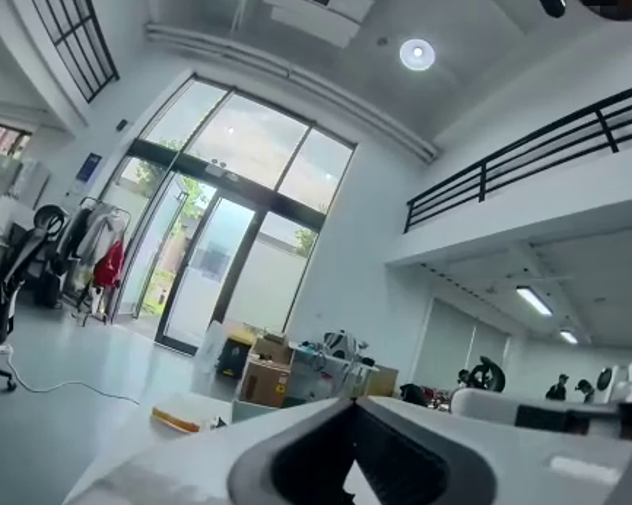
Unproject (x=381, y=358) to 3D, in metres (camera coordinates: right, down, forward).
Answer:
(1.043, 1.709, 3.185)

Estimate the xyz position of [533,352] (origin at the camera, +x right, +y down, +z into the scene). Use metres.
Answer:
(4.928, 2.162, 3.262)

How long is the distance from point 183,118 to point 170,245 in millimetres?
2349

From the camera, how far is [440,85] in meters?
2.896

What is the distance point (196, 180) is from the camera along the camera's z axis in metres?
3.402

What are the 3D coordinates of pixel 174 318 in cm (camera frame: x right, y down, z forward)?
(-208.8, 90.8, 289.1)

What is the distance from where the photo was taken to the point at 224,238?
3.298 metres

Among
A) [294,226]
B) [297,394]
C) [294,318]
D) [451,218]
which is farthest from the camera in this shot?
[294,226]

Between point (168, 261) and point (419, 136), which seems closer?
point (168, 261)

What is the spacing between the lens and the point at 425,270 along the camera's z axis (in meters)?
3.693

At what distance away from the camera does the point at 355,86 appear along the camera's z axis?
11.709ft

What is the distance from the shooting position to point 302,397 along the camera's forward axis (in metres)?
2.144

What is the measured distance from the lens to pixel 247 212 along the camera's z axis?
11.348 feet

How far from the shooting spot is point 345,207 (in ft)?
11.822

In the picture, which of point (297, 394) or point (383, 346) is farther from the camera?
point (383, 346)

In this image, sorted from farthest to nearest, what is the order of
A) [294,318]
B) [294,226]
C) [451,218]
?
[294,226] → [294,318] → [451,218]

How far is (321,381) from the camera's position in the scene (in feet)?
7.287

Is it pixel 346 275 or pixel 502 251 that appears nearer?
pixel 502 251

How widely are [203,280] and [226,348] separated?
1086mm

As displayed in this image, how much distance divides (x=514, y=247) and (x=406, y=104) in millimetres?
3182

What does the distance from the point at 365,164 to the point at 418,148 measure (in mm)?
1199

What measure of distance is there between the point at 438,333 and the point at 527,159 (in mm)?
3171

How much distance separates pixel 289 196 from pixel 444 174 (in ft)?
8.510
